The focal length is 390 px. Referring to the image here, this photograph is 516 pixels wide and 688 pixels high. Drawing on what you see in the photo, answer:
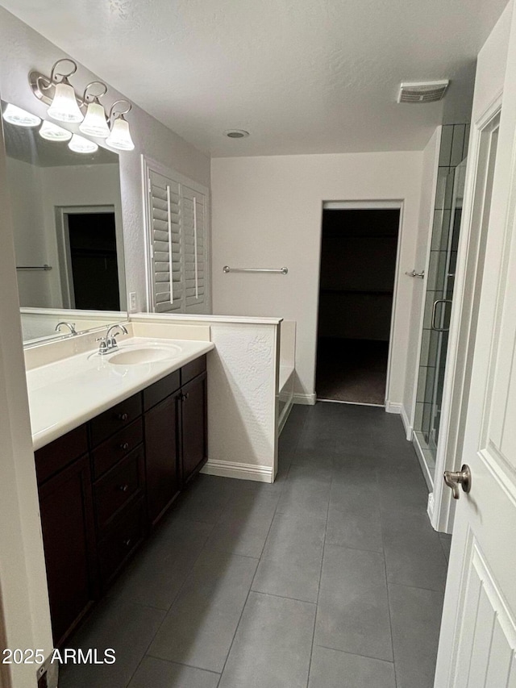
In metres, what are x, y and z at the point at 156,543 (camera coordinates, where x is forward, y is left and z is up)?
(1.92, 0.50, -0.98)

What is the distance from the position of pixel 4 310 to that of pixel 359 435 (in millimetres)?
2999

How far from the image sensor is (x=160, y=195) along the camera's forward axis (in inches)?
106

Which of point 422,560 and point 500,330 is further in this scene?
point 422,560

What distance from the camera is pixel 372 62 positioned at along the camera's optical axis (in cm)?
191

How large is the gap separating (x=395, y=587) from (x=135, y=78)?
279 centimetres

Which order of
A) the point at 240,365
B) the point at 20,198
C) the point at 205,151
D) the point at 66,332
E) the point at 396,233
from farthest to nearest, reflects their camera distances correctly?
the point at 396,233
the point at 205,151
the point at 240,365
the point at 66,332
the point at 20,198

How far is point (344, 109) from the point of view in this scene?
96.2 inches

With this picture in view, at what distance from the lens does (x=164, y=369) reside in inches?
71.4

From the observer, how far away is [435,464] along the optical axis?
2309 millimetres

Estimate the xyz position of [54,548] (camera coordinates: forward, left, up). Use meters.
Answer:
(1.21, 0.64, -0.64)

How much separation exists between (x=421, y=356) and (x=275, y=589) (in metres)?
1.97

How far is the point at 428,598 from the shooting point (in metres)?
1.62

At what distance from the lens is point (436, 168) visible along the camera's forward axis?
271cm

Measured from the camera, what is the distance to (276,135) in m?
2.96

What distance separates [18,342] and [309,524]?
1897 millimetres

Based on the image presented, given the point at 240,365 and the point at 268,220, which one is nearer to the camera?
the point at 240,365

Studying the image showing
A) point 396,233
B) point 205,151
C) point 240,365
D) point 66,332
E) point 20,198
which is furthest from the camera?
point 396,233

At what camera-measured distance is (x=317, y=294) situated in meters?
3.62

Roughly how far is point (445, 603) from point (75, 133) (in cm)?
245

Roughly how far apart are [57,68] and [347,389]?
3.60m

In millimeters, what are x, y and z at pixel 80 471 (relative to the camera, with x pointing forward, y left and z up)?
(1311, 601, -431)

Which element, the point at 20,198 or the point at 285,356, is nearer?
the point at 20,198
